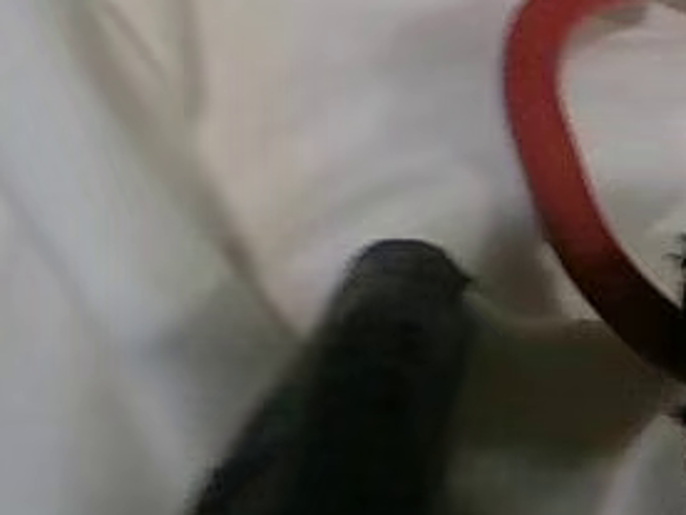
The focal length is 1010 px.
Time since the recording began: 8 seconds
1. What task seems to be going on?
Possibly handling white cloth
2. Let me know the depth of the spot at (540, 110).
12.0 cm.
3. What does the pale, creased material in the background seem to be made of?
It seems to be made of soft fabric.
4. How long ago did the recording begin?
8 seconds ago
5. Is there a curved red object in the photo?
Yes, there is a curved red object.
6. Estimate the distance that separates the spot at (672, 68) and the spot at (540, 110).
3.0 cm.
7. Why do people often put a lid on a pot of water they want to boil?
A lid traps heat, so the water boils sooner.
